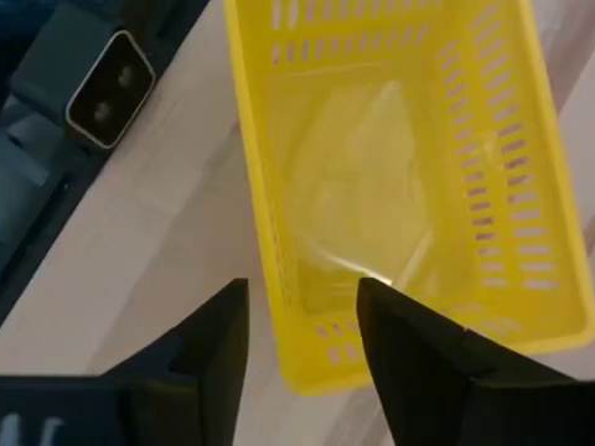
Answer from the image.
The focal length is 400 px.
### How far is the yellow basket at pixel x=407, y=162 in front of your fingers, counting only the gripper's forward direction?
101 mm or so.

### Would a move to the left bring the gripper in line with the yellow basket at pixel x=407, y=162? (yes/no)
no

